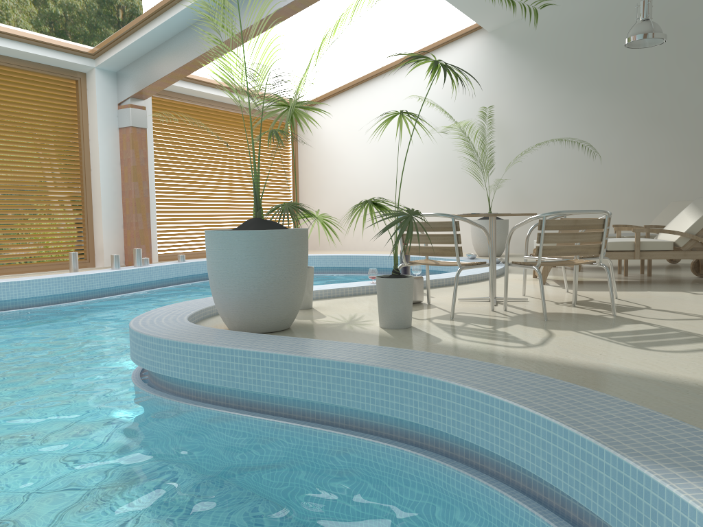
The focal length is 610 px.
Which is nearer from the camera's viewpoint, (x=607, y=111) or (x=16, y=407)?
(x=16, y=407)

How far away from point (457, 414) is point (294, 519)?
72 cm

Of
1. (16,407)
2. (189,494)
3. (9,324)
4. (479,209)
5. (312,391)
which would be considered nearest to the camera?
(189,494)

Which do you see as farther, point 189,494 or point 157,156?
point 157,156

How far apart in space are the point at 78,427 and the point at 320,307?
7.56ft

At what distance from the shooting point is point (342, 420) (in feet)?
9.27

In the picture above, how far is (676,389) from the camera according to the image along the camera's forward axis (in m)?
2.43

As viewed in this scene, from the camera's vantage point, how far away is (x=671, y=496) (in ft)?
4.53

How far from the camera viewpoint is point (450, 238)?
4.28 m

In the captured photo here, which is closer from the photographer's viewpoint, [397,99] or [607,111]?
[607,111]

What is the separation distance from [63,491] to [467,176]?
34.4 feet

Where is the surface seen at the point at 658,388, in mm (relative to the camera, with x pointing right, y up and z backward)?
(1239, -502, -2455)

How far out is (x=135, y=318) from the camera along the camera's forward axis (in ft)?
12.9

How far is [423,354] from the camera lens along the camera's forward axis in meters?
2.77

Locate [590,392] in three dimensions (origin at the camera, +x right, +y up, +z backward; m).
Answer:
(0.84, -0.45, -2.13)

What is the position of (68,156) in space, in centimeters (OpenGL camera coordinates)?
(-437, 165, -940)

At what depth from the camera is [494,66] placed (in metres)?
11.4

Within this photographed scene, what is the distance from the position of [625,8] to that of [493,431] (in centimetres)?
1021

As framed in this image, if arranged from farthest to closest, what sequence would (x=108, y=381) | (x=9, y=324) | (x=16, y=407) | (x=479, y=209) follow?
(x=479, y=209) > (x=9, y=324) > (x=108, y=381) > (x=16, y=407)

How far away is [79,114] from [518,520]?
30.4 ft

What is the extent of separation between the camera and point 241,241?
3.60m

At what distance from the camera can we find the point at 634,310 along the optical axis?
4.43 metres

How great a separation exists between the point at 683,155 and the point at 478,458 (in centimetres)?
929
